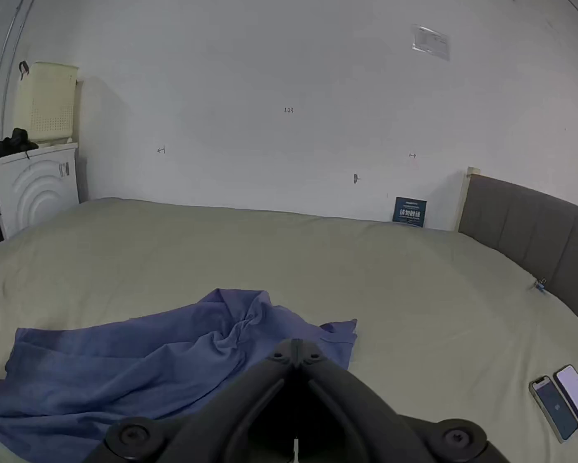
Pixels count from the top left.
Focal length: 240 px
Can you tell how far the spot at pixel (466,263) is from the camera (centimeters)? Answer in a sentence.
Relative to the camera, the spot at pixel (466,263) sits at a depth of 60.8 cm.
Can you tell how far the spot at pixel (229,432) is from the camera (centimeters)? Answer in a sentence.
Relative to the camera, the spot at pixel (229,432) sits at a depth of 4.6 cm.
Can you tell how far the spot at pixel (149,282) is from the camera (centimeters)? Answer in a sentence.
Relative to the camera, the spot at pixel (149,282) sits at a depth of 43.8 cm.
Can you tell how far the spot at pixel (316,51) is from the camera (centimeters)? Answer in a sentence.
Relative to the camera, the spot at pixel (316,51) sits at a depth of 86.8 cm.
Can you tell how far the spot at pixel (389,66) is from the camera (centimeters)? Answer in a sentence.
Relative to the camera, the spot at pixel (389,66) sits at a depth of 86.4 cm.
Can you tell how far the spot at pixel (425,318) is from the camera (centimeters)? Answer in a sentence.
Relative to the camera, the spot at pixel (425,318) sits at a depth of 38.9 cm.
